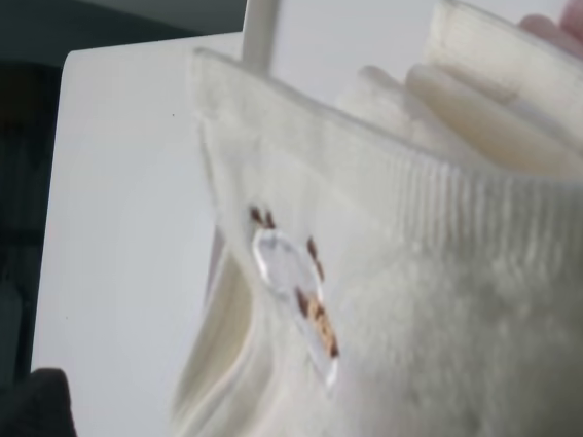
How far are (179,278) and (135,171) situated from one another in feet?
0.312

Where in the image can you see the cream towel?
(424, 287)

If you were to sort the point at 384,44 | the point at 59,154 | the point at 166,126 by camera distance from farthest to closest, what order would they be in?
the point at 59,154, the point at 166,126, the point at 384,44

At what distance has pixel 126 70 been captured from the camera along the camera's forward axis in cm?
44.4

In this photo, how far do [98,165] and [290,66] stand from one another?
0.247m

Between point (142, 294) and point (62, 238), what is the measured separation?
174mm

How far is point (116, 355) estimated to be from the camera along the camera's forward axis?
1.496 feet

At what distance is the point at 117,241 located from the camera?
0.456 meters

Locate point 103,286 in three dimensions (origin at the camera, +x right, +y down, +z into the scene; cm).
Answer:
(-14.3, 5.2, 47.8)

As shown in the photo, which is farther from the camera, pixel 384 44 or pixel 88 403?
pixel 88 403

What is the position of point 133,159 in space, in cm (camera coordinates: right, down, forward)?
(-11.0, -4.1, 43.6)

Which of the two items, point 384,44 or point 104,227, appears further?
point 104,227

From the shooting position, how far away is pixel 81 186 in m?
0.515

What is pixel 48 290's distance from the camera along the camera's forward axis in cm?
59.0

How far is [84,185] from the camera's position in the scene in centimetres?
51.1

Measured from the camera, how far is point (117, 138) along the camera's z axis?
0.457 m

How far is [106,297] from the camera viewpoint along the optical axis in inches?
18.65

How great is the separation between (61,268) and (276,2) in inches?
14.05
